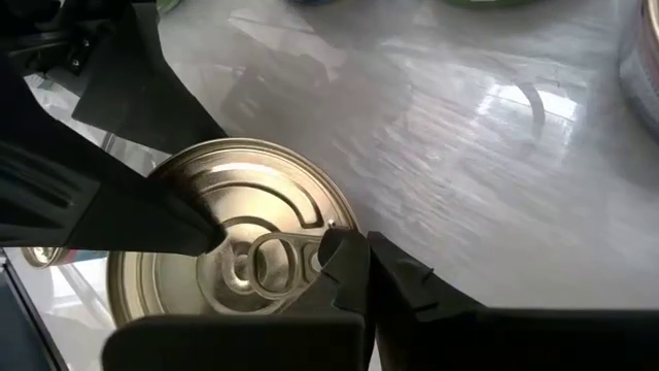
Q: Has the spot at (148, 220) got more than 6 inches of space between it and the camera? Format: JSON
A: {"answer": false}
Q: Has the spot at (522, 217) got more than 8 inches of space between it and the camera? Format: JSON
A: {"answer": false}
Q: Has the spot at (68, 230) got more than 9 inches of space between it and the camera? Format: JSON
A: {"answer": false}
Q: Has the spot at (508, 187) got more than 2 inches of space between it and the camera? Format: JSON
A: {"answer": true}
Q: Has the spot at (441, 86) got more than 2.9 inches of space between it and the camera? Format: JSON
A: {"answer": true}
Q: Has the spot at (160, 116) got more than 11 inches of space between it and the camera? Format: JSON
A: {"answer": false}
